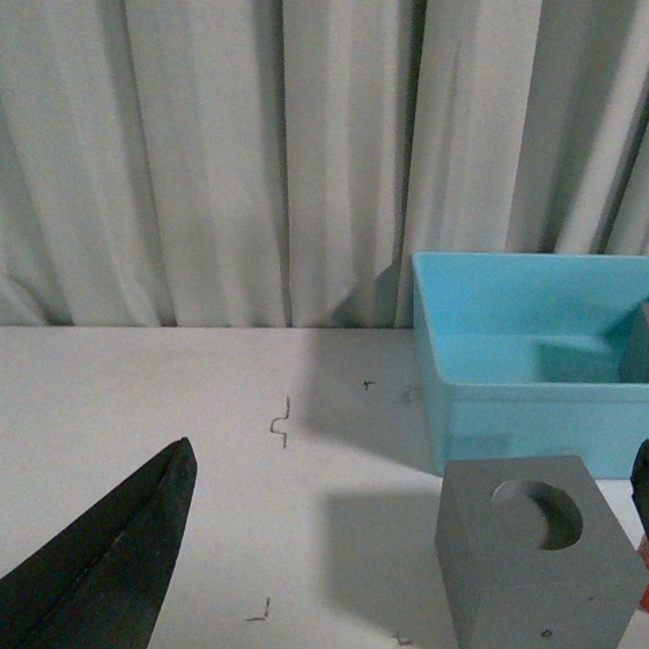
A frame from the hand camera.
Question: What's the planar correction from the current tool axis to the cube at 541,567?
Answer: Go 89 mm right and 176 mm down.

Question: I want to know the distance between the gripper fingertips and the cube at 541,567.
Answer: I'd put it at 223 mm.

